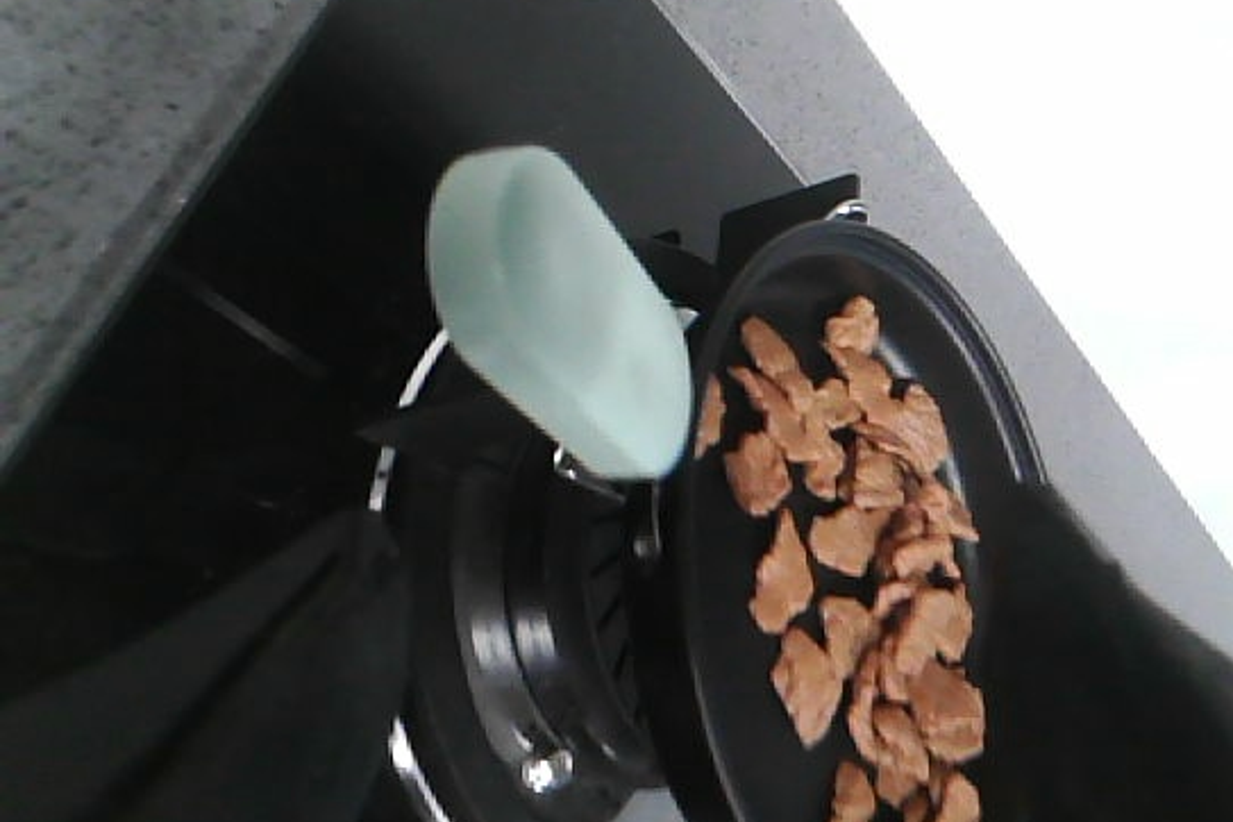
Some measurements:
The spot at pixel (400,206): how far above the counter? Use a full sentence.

Measured up from the counter, the spot at pixel (400,206) is at 0mm.

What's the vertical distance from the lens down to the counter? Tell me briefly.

The camera is 221mm above the counter.

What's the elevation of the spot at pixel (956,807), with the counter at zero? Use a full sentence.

Relative to the counter, the height of the spot at pixel (956,807) is 81mm.

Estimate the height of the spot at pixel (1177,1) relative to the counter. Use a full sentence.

Measured up from the counter, the spot at pixel (1177,1) is at 122mm.

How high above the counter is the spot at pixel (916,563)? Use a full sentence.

Relative to the counter, the height of the spot at pixel (916,563) is 82mm.

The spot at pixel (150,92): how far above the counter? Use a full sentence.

Relative to the counter, the height of the spot at pixel (150,92) is 0mm.

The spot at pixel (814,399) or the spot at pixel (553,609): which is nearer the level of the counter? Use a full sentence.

Of the spot at pixel (814,399) and the spot at pixel (553,609), the spot at pixel (553,609) is lower.

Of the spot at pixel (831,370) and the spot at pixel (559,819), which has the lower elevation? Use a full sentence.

Of the spot at pixel (831,370) and the spot at pixel (559,819), the spot at pixel (559,819) is lower.

